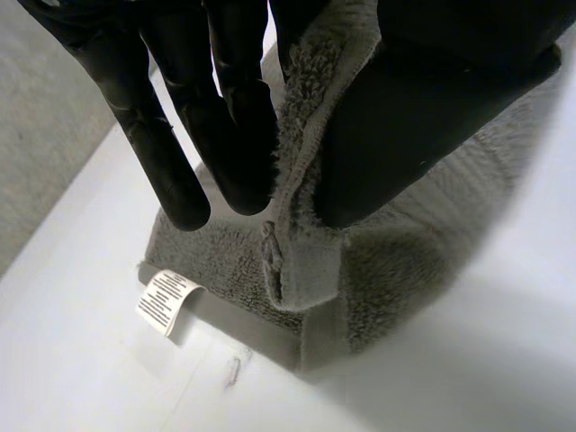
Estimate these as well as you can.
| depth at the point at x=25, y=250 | 586 mm. |
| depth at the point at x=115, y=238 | 420 mm. |
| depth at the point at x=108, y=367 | 283 mm. |
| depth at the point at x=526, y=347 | 151 mm. |
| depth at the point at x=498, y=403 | 146 mm. |
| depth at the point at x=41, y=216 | 610 mm. |
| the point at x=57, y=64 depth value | 586 mm. |
